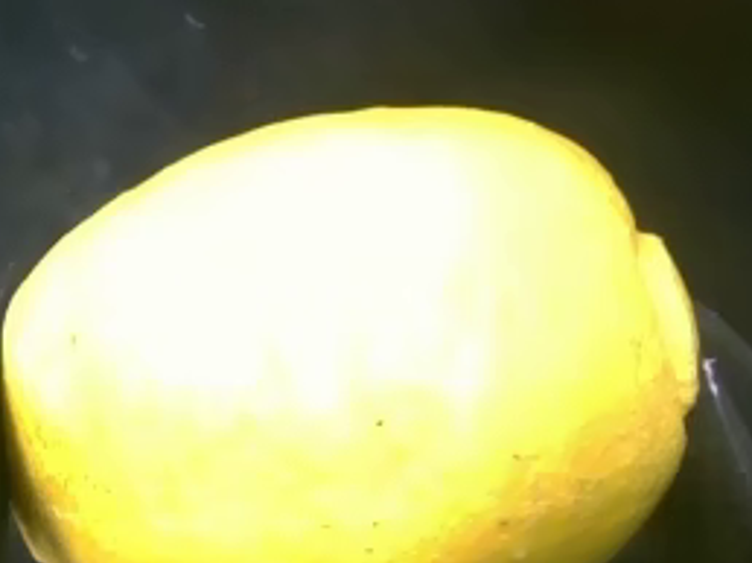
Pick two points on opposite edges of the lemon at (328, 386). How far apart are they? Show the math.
Real size: about 7.2 cm
Opposite edges: (8, 427), (696, 340)
Apparent size = sqrt((696 - 8)^2 + (427 - 340)^2) = 693 px
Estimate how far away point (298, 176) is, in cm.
9.3
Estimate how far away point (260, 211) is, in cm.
9.1
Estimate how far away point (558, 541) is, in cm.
8.8
